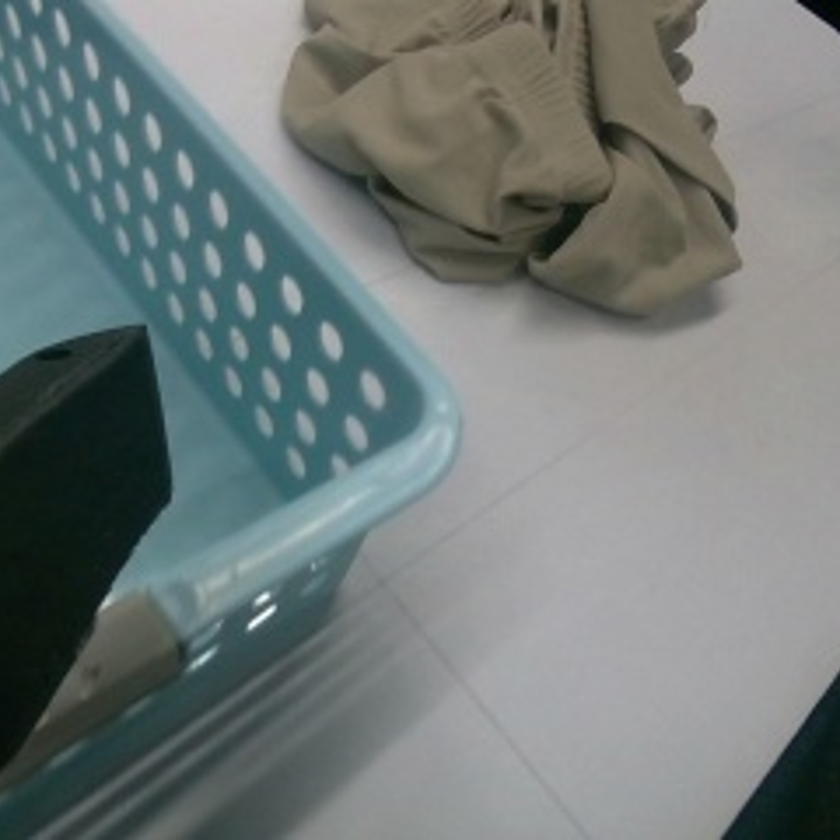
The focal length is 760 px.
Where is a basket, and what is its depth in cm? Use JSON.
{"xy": [8, 201], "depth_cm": 24.2}
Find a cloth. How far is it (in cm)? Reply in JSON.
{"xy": [498, 110], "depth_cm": 27.4}
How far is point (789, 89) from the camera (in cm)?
48.3
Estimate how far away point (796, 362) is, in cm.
32.2
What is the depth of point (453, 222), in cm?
27.2
